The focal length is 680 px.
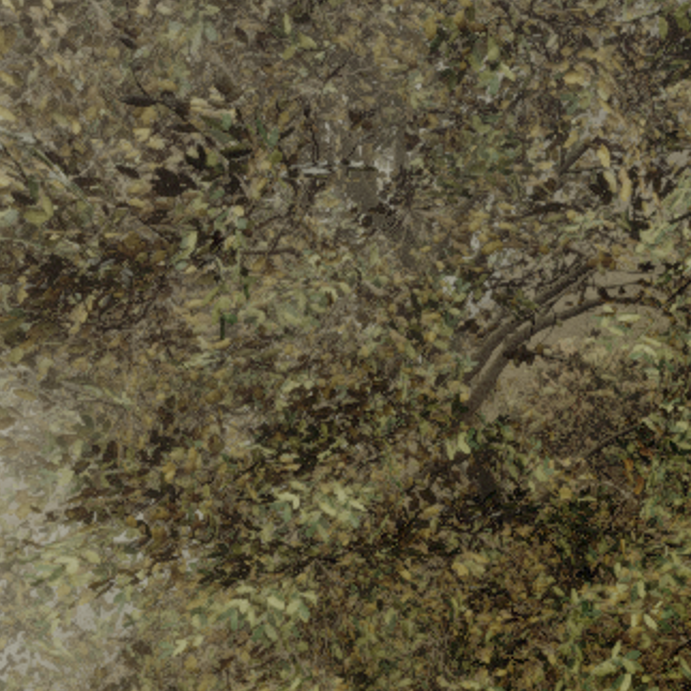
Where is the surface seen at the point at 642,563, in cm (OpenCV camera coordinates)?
(366, 264, 822)

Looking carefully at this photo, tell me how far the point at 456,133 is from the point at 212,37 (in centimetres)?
255

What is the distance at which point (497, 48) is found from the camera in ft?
16.0

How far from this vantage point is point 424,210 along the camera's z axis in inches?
281

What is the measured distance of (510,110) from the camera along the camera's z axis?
6.93 m

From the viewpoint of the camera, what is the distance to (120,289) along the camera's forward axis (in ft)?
15.4

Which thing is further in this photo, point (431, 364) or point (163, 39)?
point (431, 364)

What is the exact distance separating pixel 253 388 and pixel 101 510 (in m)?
1.56

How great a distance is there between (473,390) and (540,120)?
423 cm

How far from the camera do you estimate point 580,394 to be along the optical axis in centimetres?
1252

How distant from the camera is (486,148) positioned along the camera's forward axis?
6.57 m

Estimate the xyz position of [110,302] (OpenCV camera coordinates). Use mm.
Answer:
(-1517, -307, 4729)

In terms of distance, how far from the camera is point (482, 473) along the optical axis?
10436 millimetres

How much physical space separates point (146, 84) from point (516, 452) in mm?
5491

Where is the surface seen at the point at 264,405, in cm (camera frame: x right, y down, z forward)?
(-79, 59, 737)

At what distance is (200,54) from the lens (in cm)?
559

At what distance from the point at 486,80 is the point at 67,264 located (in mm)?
3184

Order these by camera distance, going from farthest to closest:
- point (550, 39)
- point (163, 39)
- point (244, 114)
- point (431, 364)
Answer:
1. point (431, 364)
2. point (550, 39)
3. point (244, 114)
4. point (163, 39)

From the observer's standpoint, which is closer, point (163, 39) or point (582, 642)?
point (163, 39)

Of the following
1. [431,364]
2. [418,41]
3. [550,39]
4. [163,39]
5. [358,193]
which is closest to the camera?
[163,39]

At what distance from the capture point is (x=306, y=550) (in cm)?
592

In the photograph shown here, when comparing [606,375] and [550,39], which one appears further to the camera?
[606,375]

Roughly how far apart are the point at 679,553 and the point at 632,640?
2.52 m
